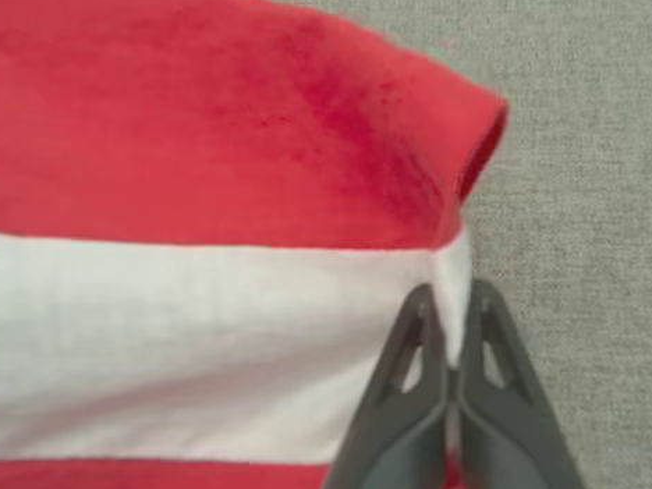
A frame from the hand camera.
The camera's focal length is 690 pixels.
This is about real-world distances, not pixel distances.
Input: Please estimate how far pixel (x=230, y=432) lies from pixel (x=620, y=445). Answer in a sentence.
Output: In the real scene, pixel (x=230, y=432) and pixel (x=620, y=445) are separated by 67 mm, point to point.
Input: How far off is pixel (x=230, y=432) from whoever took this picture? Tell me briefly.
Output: The scene depth at pixel (x=230, y=432) is 112 mm.
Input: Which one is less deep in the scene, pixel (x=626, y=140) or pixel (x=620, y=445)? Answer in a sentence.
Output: Of pixel (x=626, y=140) and pixel (x=620, y=445), the lower depth value goes to pixel (x=620, y=445).
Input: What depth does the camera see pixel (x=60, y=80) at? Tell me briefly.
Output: The depth of pixel (x=60, y=80) is 142 mm.
